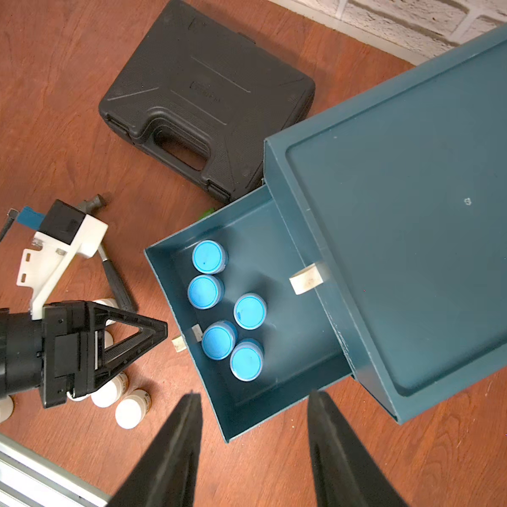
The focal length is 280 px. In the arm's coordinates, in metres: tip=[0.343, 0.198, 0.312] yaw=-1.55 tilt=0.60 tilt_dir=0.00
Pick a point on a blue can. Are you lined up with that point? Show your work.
Blue can: pixel (246, 354)
Spot straight below the gripper: (258, 327)
Error right in the image ≈ -0.011 m
Error up in the image ≈ -0.022 m
Image right, in the arm's axes = (cos(yaw), sin(yaw)) = (cos(-1.55), sin(-1.55)) = (0.021, -1.000)
Image up, in the arm's axes = (-sin(yaw), cos(yaw)) = (1.000, 0.021)
Move = error right × image right + error up × image up = -0.011 × (0.021, -1.000) + (-0.022) × (1.000, 0.021) = (-0.022, 0.011) m
Target = tip + move = (0.343, 0.198) + (-0.022, 0.011) = (0.321, 0.209) m
Distance to move = √((-0.022)² + 0.011²) = 0.025 m
Lined up (within 0.02 m)? 0.025 ≥ 0.02, so no
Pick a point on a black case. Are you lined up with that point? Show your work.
Black case: pixel (201, 88)
Spot straight below the gripper: (258, 327)
Error right in the image ≈ -0.074 m
Error up in the image ≈ 0.274 m
Image right, in the arm's axes = (cos(yaw), sin(yaw)) = (cos(-1.55), sin(-1.55)) = (0.021, -1.000)
Image up, in the arm's axes = (-sin(yaw), cos(yaw)) = (1.000, 0.021)
Move = error right × image right + error up × image up = -0.074 × (0.021, -1.000) + 0.274 × (1.000, 0.021) = (0.272, 0.080) m
Target = tip + move = (0.343, 0.198) + (0.272, 0.080) = (0.615, 0.278) m
Distance to move = √(0.272² + 0.080²) = 0.284 m
Lined up (within 0.02 m)? 0.284 ≥ 0.02, so no
